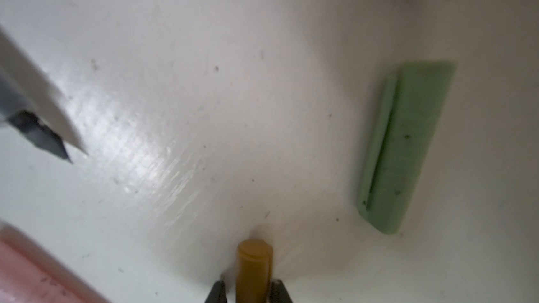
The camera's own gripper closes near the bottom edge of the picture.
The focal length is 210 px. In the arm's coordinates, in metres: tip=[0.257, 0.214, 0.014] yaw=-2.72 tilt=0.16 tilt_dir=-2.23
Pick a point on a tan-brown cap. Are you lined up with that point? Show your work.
Tan-brown cap: at (252, 267)
Where the gripper would land: (245, 293)
Offset right in the image ≈ 0.002 m
Offset up in the image ≈ 0.020 m
Image right, in the arm's axes = (cos(yaw), sin(yaw)) = (cos(-2.72), sin(-2.72)) = (-0.912, -0.409)
Image up, in the arm's axes = (-sin(yaw), cos(yaw)) = (0.409, -0.912)
Move = offset right × image right + offset up × image up = 0.002 × (-0.912, -0.409) + 0.020 × (0.409, -0.912) = (0.006, -0.019) m
Target = tip + move = (0.257, 0.214) + (0.006, -0.019) = (0.263, 0.195) m
Length of the move = √(0.006² + (-0.019)²) = 0.01992 m
Lined up (within 0.02 m)? 0.01992 < 0.02, so yes
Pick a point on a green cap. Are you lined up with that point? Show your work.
Green cap: at (405, 147)
Where the gripper would land: (245, 293)
Offset right in the image ≈ 0.052 m
Offset up in the image ≈ 0.062 m
Image right, in the arm's axes = (cos(yaw), sin(yaw)) = (cos(-2.72), sin(-2.72)) = (-0.912, -0.409)
Image up, in the arm's axes = (-sin(yaw), cos(yaw)) = (0.409, -0.912)
Move = offset right × image right + offset up × image up = 0.052 × (-0.912, -0.409) + 0.062 × (0.409, -0.912) = (-0.022, -0.078) m
Target = tip + move = (0.257, 0.214) + (-0.022, -0.078) = (0.235, 0.136) m
Length of the move = √((-0.022)² + (-0.078)²) = 0.081 m
Lined up (within 0.02 m)? 0.081 ≥ 0.02, so no
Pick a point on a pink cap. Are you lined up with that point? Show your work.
Pink cap: at (33, 296)
Where the gripper would land: (245, 293)
Offset right in the image ≈ -0.077 m
Offset up in the image ≈ 0.015 m
Image right, in the arm's axes = (cos(yaw), sin(yaw)) = (cos(-2.72), sin(-2.72)) = (-0.912, -0.409)
Image up, in the arm's axes = (-sin(yaw), cos(yaw)) = (0.409, -0.912)
Move = offset right × image right + offset up × image up = -0.077 × (-0.912, -0.409) + 0.015 × (0.409, -0.912) = (0.076, 0.018) m
Target = tip + move = (0.257, 0.214) + (0.076, 0.018) = (0.333, 0.232) m
Length of the move = √(0.076² + 0.018²) = 0.078 m
Lined up (within 0.02 m)? 0.078 ≥ 0.02, so no
